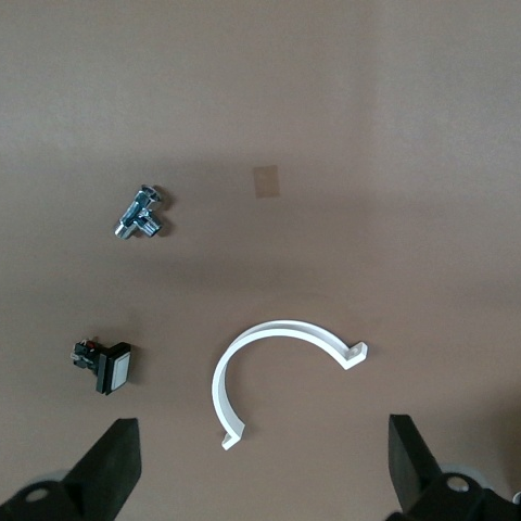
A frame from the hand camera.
### How far in front of the tool tip does the metal fitting seen at (140, 212) sit along the tool axis, ignoring sideways offset? Measure in centimeters. A rough figure will do. Answer in JSON.
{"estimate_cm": 26}

### how far sideways is the metal fitting seen at (140, 212) from the tool tip
Measure in centimeters. A rough figure will do. Answer in JSON. Positive means left.
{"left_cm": 14}

### In its own camera frame, must the tool tip rise or drop to point straight at the metal fitting seen at (140, 212)? Answer in JSON.
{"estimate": "up"}

